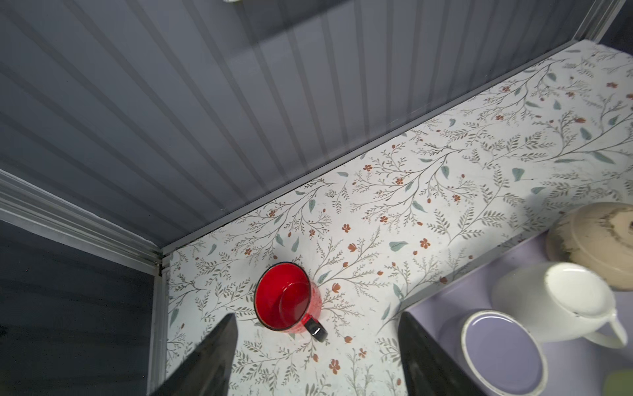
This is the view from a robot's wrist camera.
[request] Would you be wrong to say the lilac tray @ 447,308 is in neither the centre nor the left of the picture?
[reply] no
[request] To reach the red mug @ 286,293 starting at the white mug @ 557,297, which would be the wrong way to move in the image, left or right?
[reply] right
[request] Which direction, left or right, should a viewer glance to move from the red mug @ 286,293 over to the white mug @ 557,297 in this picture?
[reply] right
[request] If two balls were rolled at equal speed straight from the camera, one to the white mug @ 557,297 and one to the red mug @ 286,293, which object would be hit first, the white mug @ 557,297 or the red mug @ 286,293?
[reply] the white mug
